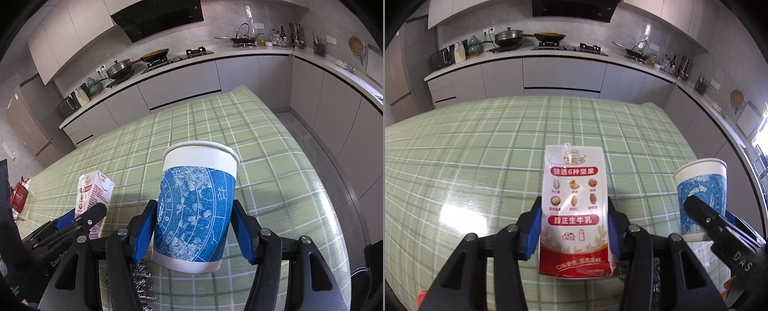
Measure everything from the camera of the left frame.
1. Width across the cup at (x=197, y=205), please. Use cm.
5.2
